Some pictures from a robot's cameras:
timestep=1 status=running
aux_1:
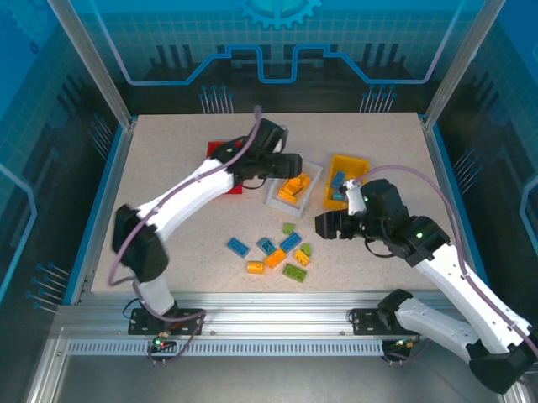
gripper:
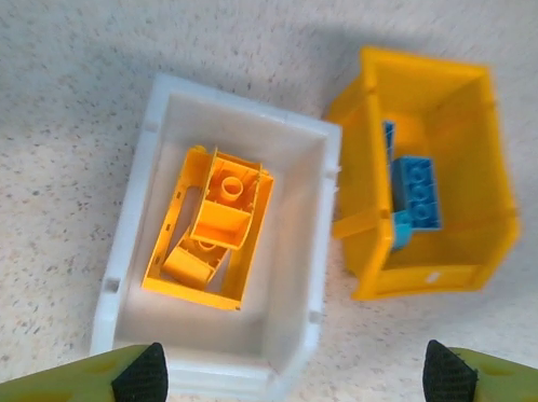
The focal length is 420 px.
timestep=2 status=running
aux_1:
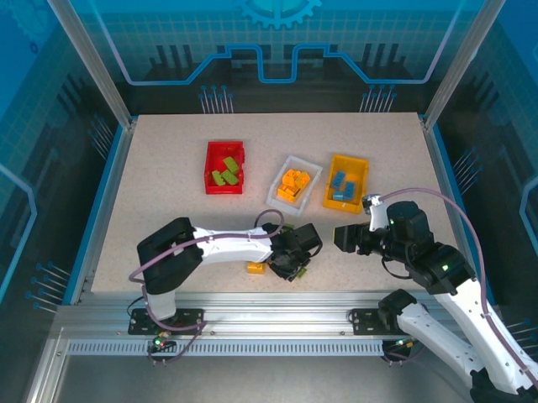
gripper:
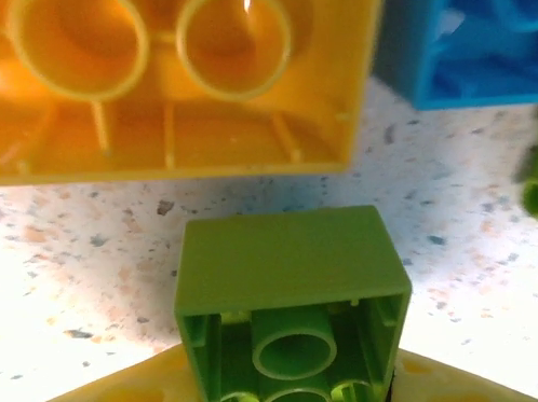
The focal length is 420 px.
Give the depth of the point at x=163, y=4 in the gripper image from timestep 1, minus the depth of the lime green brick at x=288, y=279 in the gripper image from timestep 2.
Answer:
28.7cm
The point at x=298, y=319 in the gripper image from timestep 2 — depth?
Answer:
6.6cm
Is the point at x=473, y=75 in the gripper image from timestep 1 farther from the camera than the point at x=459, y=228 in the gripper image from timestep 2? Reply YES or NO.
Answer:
YES
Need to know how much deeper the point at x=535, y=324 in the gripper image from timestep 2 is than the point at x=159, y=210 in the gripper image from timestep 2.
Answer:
4.9cm
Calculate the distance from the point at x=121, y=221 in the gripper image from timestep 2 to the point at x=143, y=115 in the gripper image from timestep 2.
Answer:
2.8cm
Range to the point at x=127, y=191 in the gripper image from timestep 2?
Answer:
7.7cm
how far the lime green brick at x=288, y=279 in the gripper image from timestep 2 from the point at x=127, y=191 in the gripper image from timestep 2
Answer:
3.6cm
